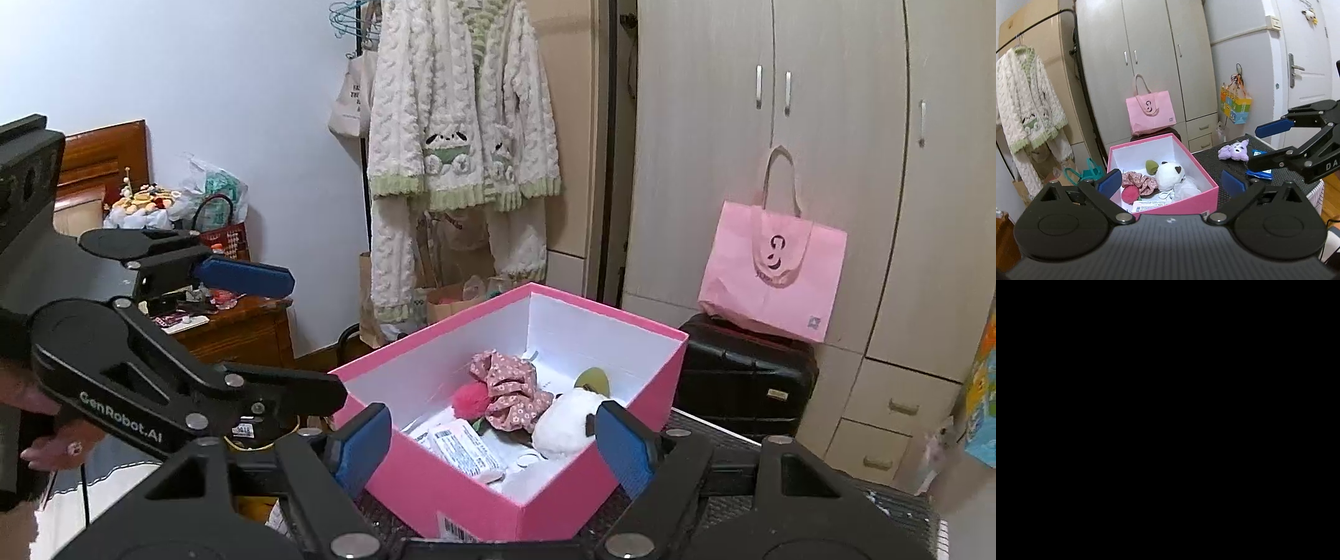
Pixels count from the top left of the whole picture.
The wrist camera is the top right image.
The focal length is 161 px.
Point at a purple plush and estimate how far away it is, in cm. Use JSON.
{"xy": [1233, 150], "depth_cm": 49.4}
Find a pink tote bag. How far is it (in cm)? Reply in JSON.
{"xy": [1151, 112], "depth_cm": 109.7}
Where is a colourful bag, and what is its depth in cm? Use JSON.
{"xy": [1235, 105], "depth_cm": 101.4}
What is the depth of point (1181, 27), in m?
1.08
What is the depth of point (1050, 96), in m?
0.87
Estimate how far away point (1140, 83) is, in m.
1.12
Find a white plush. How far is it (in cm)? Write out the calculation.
Position in the image: (1169, 177)
Edges: (1154, 180), (1184, 169)
Apparent span = sqrt((1184 - 1154)^2 + (180 - 169)^2) = 32 px
Physical span: about 8.0 cm
Depth = focal length * physical span / apparent span = 161 * 8.0 / 32 = 40.2 cm
